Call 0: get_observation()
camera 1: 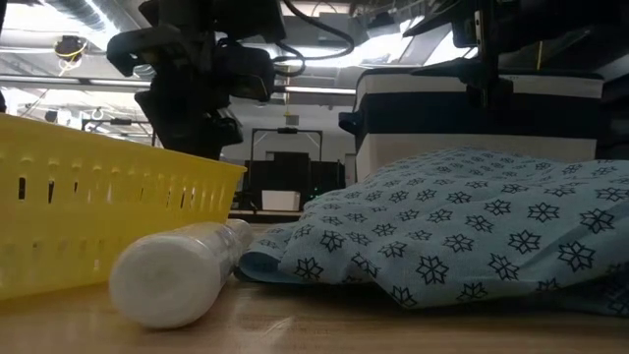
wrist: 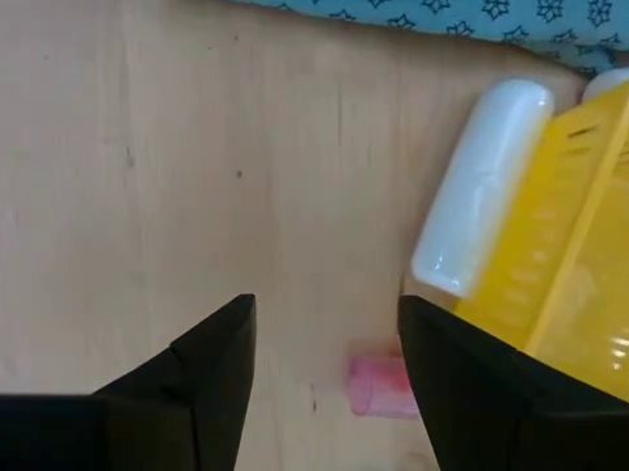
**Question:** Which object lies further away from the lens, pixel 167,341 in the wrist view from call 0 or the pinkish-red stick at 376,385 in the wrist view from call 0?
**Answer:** the pinkish-red stick at 376,385 in the wrist view from call 0

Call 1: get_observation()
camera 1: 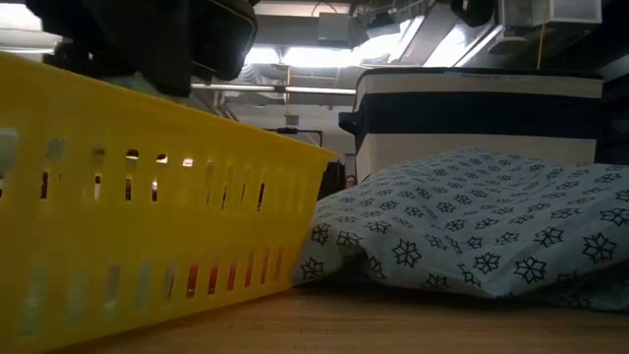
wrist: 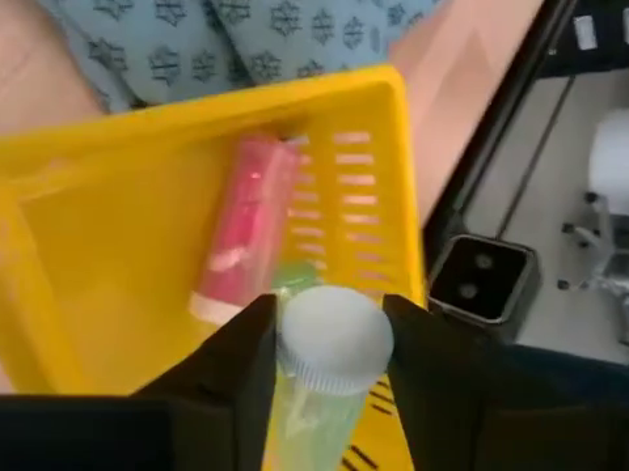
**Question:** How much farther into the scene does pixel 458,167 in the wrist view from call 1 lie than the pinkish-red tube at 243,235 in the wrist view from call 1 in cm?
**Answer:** around 12.8 cm

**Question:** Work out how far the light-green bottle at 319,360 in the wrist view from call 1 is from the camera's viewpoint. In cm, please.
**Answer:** around 9.1 cm

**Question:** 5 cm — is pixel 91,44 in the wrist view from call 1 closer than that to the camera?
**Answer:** no

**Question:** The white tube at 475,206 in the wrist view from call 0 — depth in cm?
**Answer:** around 18.0 cm

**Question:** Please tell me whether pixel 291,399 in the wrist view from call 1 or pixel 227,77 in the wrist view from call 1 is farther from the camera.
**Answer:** pixel 227,77 in the wrist view from call 1

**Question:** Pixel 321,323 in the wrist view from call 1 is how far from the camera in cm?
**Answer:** around 9.6 cm

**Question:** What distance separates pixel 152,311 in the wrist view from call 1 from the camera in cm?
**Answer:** around 16.0 cm

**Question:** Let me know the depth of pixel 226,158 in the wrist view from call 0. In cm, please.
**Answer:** around 16.5 cm

